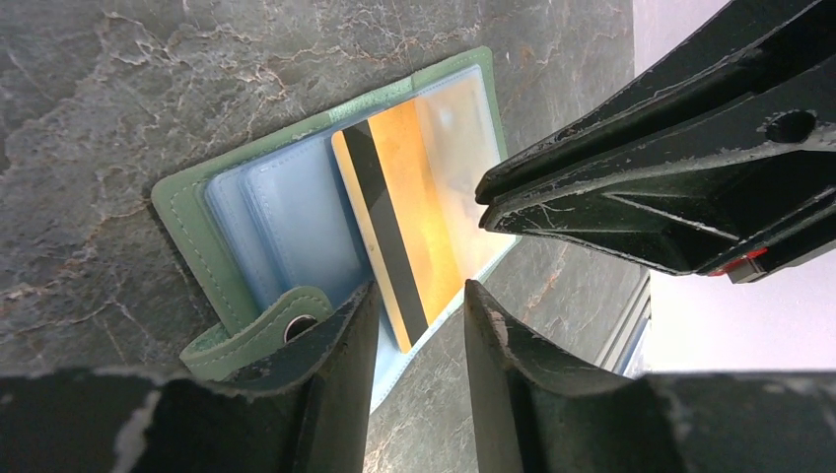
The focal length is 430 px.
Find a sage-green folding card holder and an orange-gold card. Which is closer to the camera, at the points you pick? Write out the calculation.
Sage-green folding card holder: at (178, 201), depth ≈ 10.7 cm
Orange-gold card: at (379, 147), depth ≈ 15.8 cm
Depths: 10.7 < 15.8
Answer: sage-green folding card holder
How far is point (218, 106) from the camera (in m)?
0.114
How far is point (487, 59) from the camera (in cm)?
21.7
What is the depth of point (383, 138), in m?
0.159
